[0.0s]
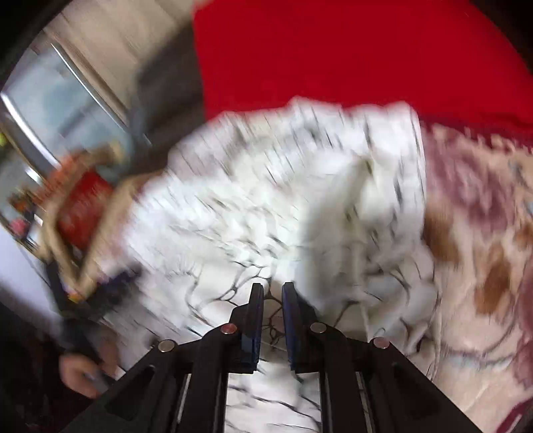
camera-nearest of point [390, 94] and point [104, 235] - Point [390, 94]
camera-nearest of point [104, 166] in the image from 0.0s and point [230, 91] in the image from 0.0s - Point [230, 91] in the image from 0.0s
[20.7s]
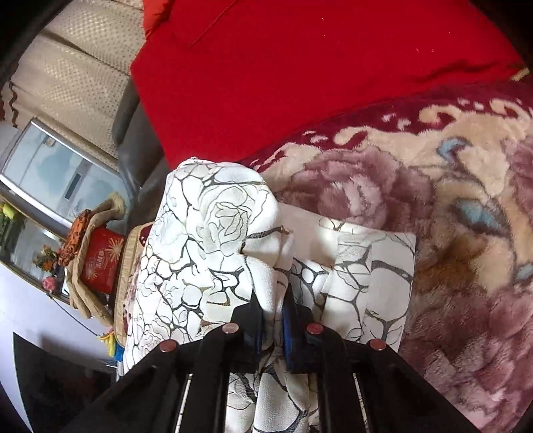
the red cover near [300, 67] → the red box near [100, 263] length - 43.6 inches
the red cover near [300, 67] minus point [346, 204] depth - 4.1 inches
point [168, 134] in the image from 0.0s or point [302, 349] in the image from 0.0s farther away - Point [168, 134] in the image from 0.0s
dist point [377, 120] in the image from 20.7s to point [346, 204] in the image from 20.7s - 4.0 inches
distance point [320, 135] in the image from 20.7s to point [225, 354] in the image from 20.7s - 8.4 inches
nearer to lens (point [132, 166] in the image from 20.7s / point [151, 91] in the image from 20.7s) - Point [151, 91] in the image from 20.7s
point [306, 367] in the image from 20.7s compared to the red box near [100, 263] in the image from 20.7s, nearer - Point [306, 367] in the image from 20.7s
